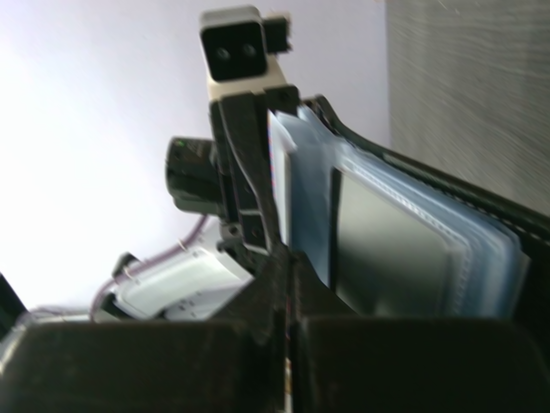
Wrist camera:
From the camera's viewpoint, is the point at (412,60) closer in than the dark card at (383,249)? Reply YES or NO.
NO.
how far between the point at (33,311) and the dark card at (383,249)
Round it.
1.01 m.
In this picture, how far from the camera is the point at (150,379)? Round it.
0.03 m.
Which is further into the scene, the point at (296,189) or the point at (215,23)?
The point at (215,23).
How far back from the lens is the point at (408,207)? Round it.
0.09 m.
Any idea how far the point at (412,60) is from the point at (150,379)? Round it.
0.44 m.
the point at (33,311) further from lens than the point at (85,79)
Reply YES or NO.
YES.
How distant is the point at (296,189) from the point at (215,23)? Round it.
0.15 m.
